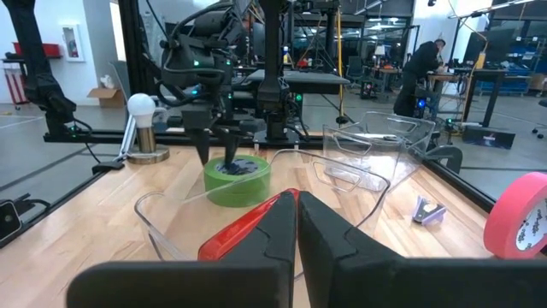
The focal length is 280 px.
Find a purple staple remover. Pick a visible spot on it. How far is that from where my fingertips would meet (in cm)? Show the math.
Where the fingertips would meet: at (297, 203), depth ≈ 10.9 cm
Purple staple remover: at (424, 217), depth ≈ 43.5 cm
Ahead = object depth − fingertip depth = 43.5 − 10.9 = 32.6 cm
Right of the fingertips ≈ 23.2 cm
Down from the fingertips ≈ 7.9 cm
Total distance = √(ahead² + right² + down²) = √(32.6² + 23.2² + 7.9²) = 40.8 cm
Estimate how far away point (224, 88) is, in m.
0.47
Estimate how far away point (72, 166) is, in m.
2.71
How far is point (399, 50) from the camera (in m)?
5.07
